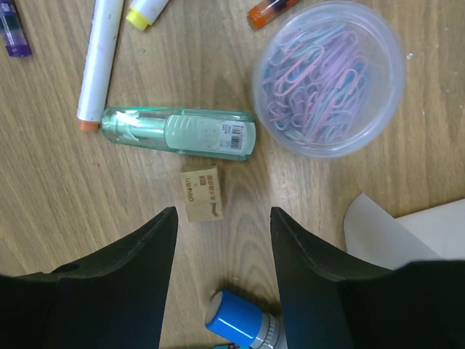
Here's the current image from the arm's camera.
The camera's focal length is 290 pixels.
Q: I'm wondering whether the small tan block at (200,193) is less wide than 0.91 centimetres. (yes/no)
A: no
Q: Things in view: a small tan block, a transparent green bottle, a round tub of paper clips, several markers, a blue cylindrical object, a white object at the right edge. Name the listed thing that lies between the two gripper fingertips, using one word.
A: Block
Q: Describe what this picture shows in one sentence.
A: A dark two-fingered gripper is held above a wood-grain surface scattered with a small tan block, a green transparent bottle, a round container of paper clips, markers and other small items.
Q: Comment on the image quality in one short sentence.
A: The image is fairly clear but somewhat dim and slightly soft.
